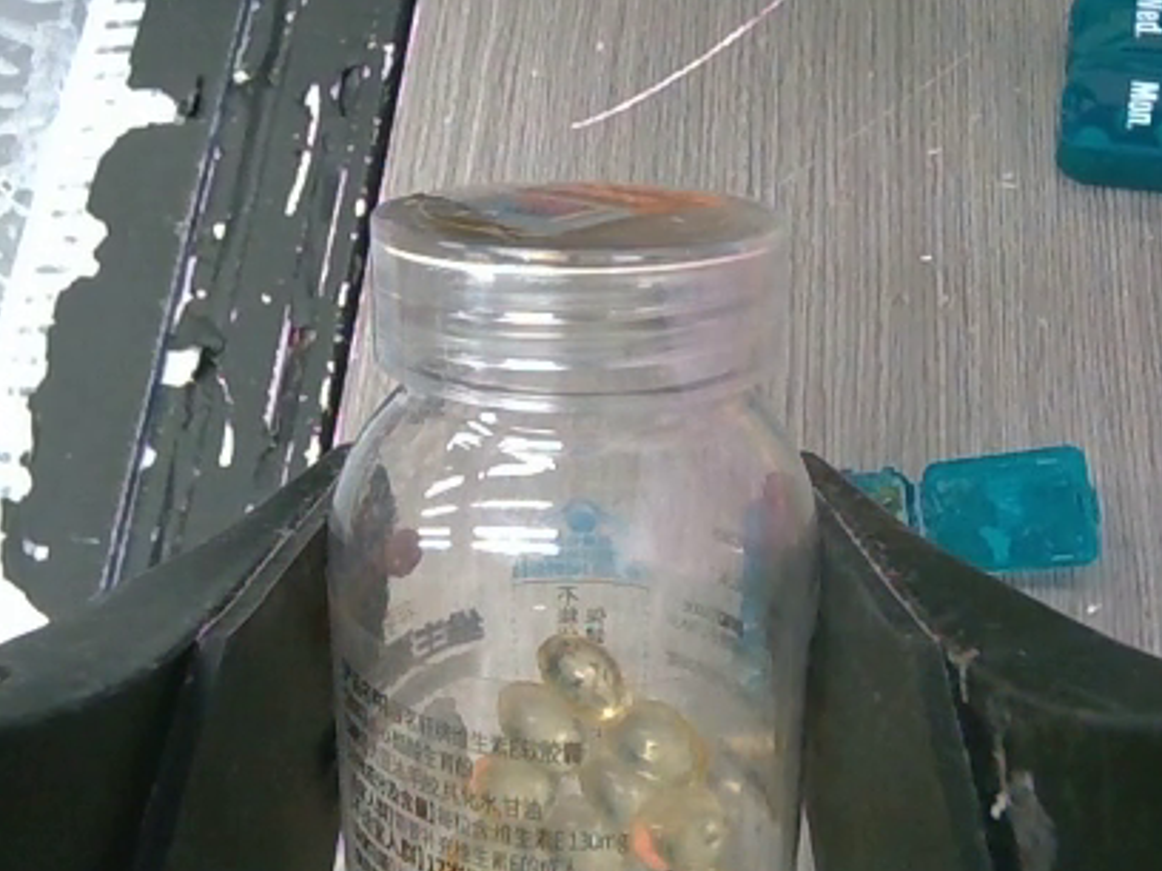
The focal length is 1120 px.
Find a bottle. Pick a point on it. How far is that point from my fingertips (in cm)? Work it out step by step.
Where the fingertips would meet: pixel (575, 474), depth ≈ 14.9 cm
Bottle: pixel (571, 528), depth ≈ 9.4 cm
Ahead = object depth − fingertip depth = 9.4 − 14.9 = -5.5 cm
Right of the fingertips ≈ 0.0 cm
Down from the fingertips ≈ -0.2 cm
Distance = √(ahead² + right² + down²) = √((-5.5)² + 0.0² + (-0.2)²) = 5.5 cm
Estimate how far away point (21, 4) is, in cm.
42.8
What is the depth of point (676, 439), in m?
0.10
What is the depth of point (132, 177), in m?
0.39
